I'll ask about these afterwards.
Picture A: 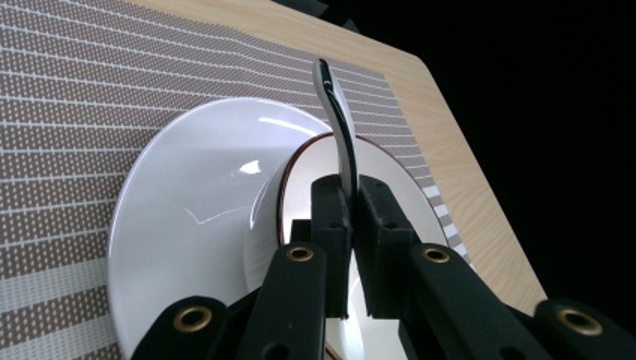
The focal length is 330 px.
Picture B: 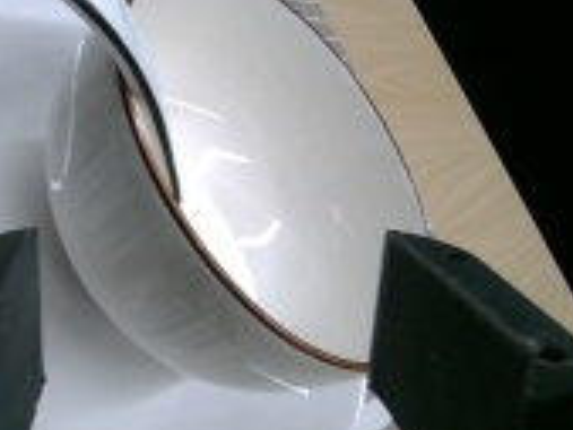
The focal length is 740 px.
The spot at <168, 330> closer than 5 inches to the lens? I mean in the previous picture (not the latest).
Yes

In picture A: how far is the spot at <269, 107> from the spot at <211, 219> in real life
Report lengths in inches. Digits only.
3

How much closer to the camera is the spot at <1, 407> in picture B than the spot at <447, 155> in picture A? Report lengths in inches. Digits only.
14

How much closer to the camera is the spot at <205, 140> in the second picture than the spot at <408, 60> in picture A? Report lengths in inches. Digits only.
10

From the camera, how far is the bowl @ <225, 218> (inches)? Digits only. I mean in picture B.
9

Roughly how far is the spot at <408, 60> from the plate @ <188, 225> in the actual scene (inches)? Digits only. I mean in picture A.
17

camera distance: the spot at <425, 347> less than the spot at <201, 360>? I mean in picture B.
Yes

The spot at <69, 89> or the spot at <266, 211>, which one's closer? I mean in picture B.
spot at <69, 89>

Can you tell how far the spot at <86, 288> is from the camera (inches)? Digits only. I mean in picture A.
5

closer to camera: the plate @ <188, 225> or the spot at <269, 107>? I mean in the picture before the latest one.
plate @ <188, 225>

